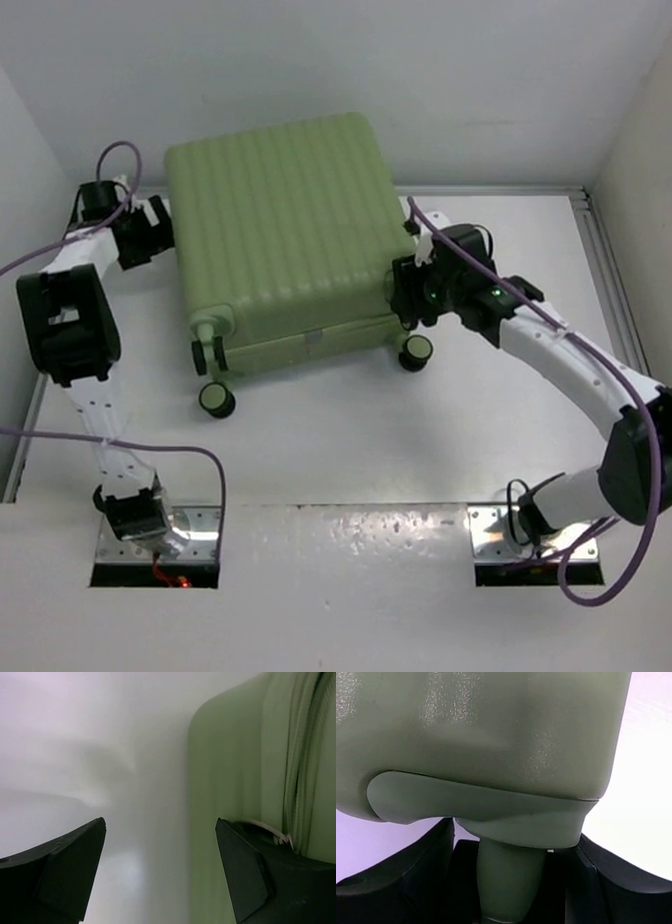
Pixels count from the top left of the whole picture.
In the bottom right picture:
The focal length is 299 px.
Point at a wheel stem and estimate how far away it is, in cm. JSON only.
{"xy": [505, 889], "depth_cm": 10.6}
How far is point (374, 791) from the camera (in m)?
0.096
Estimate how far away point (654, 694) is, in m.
0.295
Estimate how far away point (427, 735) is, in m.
0.088
